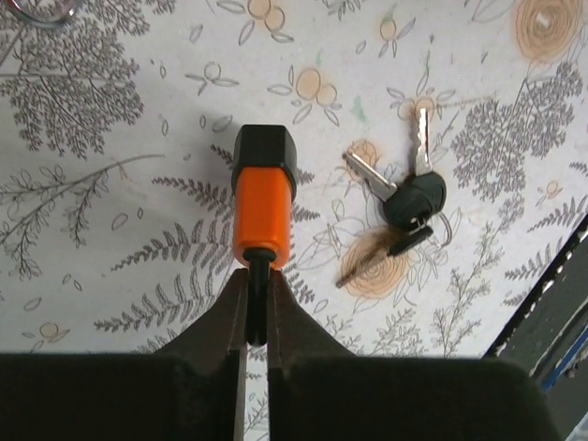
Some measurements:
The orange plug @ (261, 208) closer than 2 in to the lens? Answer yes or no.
No
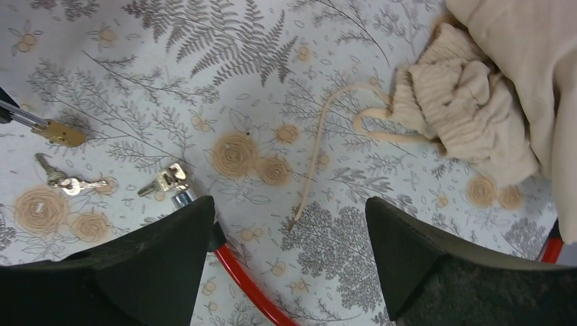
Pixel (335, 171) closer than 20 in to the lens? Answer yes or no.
Yes
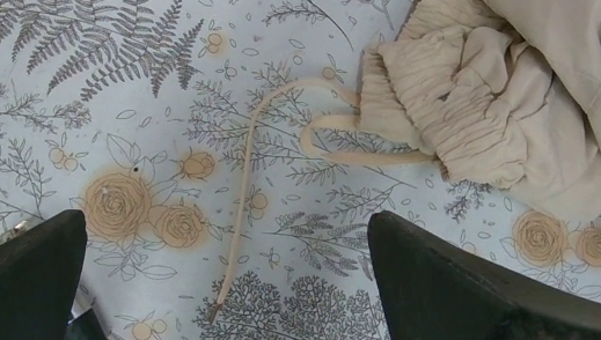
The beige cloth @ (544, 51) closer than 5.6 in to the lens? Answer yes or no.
No
